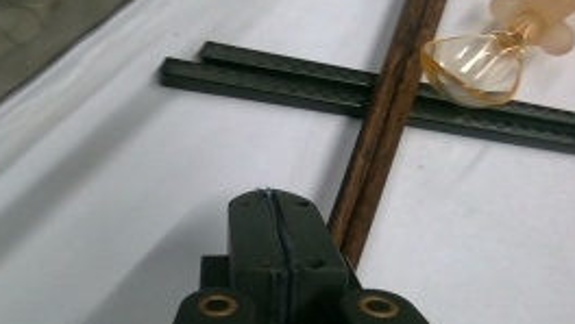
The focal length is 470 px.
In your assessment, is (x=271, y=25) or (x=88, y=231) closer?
(x=88, y=231)

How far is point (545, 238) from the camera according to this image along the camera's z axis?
14.0 cm

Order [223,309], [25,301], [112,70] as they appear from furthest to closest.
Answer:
[112,70] → [25,301] → [223,309]

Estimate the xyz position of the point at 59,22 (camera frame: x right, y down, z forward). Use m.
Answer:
(-0.059, -0.036, 0.119)

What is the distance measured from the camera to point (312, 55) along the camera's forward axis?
0.492 feet

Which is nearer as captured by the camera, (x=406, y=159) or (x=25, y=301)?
(x=25, y=301)

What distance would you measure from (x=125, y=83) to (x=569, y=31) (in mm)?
140

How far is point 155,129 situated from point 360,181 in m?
0.058

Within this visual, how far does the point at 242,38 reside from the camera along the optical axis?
0.147 meters

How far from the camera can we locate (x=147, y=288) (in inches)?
4.29

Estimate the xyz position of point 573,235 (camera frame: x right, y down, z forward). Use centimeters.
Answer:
(8.0, 2.1, 14.3)

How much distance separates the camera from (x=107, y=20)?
5.47 inches

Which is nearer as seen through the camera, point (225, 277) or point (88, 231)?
point (225, 277)

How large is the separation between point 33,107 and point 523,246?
0.140 meters

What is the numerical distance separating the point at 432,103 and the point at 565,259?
57 millimetres

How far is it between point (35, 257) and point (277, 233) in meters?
0.063

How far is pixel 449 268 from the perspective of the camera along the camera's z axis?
129 millimetres

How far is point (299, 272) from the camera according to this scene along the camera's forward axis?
0.246 feet

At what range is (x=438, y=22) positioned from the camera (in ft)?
0.535

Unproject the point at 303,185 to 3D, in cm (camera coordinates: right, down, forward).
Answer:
(0.4, 0.7, 13.0)

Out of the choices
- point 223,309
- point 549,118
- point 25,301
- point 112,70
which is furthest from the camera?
point 549,118

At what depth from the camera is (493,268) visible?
13.2 centimetres

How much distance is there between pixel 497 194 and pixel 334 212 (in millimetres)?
50
